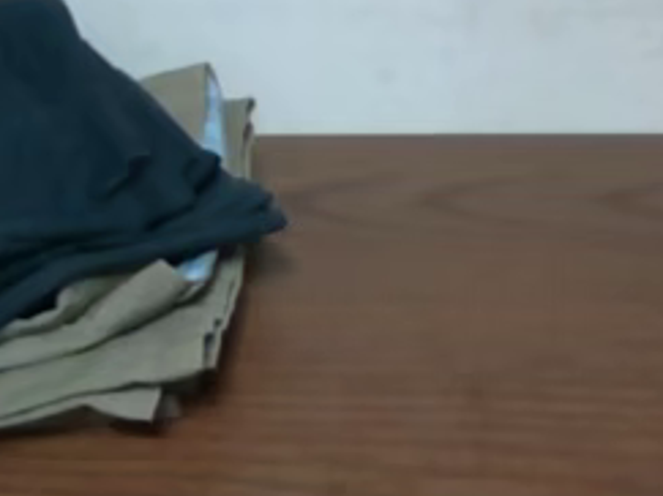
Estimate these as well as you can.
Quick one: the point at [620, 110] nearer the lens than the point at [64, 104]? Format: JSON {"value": false}
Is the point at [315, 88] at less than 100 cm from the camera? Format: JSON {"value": true}
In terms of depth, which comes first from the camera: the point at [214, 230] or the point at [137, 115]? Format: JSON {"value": "point at [214, 230]"}
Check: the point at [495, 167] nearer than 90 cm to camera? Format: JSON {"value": true}
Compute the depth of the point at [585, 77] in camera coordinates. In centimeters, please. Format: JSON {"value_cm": 59.4}
